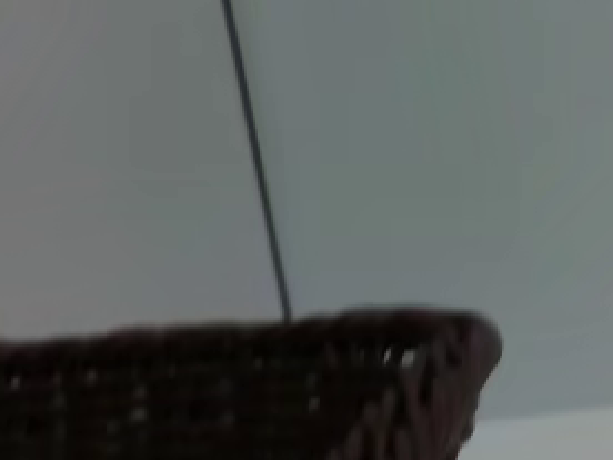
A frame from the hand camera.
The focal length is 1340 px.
Taking the point at (74, 432) as the closer one, how much farther is the point at (374, 196) in m? Round it. Number only. Answer: 0.13
I'd like to know which is nearer the camera: the point at (121, 272) or the point at (107, 354). Answer: point at (107, 354)
How far is the point at (489, 174) from where the picture was taken in m? Round it. Number only. Answer: 0.58
From where the camera sits, does the point at (305, 398) lie nearer than the point at (556, 265)? True or false? Answer: True
How far from the point at (374, 196) is the point at (121, 272) in m? Round it. Number only. Answer: 0.12
